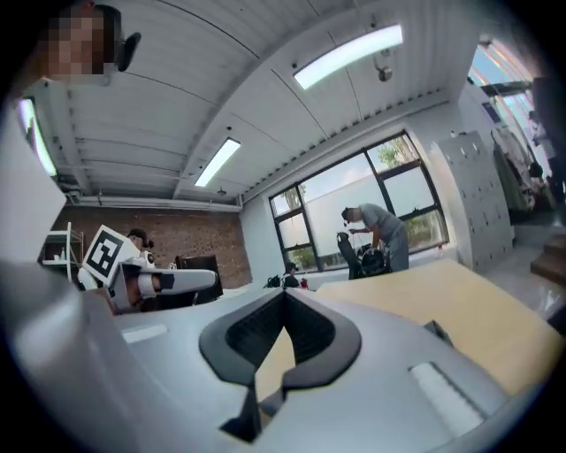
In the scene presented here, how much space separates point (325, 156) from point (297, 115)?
100.6 centimetres

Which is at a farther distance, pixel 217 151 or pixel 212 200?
pixel 212 200

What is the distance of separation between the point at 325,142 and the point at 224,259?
11.501ft

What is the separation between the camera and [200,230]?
9.416 ft

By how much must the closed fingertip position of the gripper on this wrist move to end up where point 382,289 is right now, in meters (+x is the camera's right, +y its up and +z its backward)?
(0.565, -0.338, -0.531)

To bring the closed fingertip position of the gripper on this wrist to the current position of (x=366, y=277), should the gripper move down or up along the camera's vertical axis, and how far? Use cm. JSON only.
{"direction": "down", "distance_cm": 64.4}

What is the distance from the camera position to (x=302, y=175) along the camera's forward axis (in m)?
2.841

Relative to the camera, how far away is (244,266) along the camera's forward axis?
355.3cm

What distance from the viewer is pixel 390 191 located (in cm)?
200.5

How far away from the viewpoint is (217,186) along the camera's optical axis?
9.387 ft

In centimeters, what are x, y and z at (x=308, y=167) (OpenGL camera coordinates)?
(42.3, 115.1, -259.9)

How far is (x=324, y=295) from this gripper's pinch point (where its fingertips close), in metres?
0.914

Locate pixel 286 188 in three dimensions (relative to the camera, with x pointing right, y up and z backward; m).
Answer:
(-0.017, 0.875, -3.284)

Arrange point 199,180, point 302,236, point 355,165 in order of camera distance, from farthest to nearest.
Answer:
point 302,236
point 355,165
point 199,180

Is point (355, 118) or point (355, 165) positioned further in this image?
point (355, 165)

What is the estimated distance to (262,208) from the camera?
3.387m

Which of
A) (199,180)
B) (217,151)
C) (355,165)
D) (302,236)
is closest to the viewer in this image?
(217,151)

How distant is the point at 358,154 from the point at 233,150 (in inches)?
90.07

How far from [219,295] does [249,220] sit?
2604 mm

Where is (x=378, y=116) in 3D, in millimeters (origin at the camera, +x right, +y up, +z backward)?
(1574, 1851, -1644)

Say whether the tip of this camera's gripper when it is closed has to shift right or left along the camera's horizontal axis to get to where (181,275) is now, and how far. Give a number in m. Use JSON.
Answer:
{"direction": "left", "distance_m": 0.121}

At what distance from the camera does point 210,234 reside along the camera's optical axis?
10.045ft

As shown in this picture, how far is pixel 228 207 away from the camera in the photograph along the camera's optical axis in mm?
3253

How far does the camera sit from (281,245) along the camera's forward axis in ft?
11.001

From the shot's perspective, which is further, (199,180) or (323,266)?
(323,266)

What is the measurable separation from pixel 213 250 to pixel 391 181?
4086mm

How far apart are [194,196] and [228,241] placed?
1.470 m
